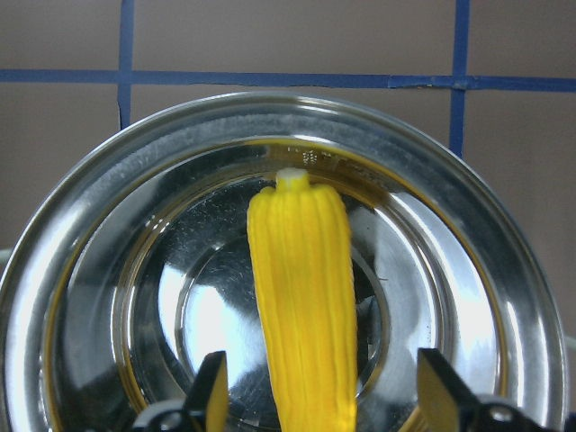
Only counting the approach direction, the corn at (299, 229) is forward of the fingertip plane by 2.1 inches.
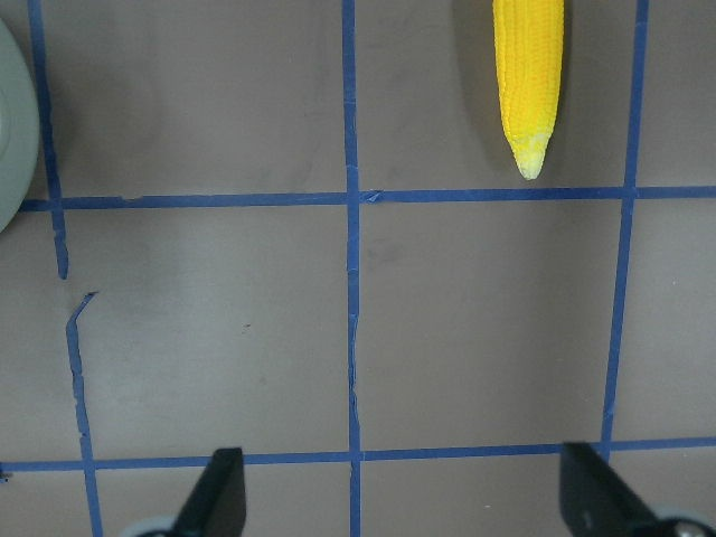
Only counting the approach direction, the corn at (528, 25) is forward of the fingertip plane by 9.3 inches.
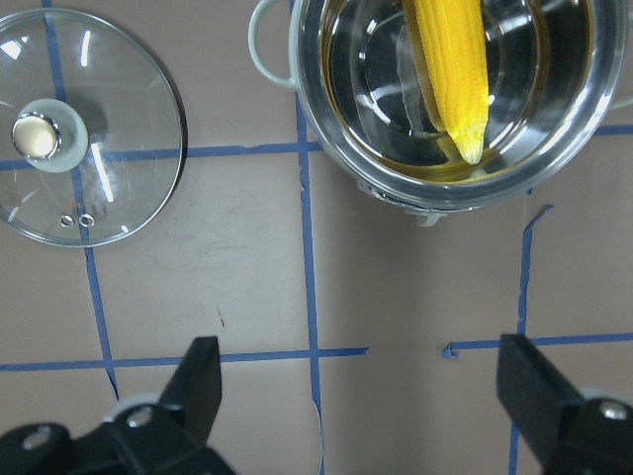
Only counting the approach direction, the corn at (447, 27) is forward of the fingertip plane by 10.0 inches.
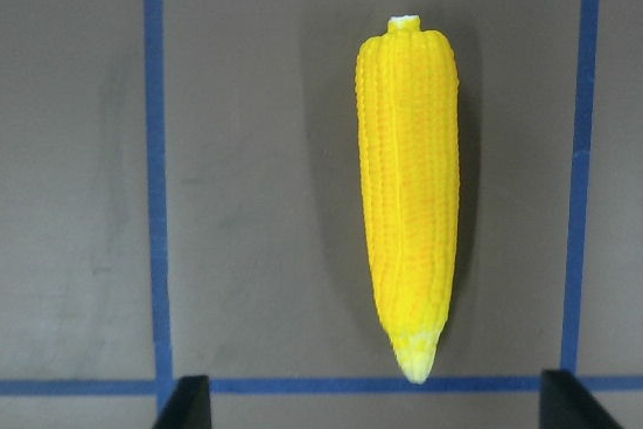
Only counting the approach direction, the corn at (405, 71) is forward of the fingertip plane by 4.0 inches.
